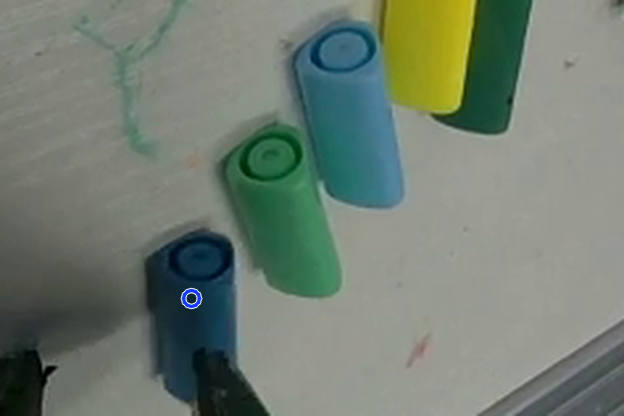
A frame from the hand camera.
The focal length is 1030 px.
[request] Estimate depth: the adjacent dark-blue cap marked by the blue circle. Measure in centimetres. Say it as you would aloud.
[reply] Fifteen centimetres
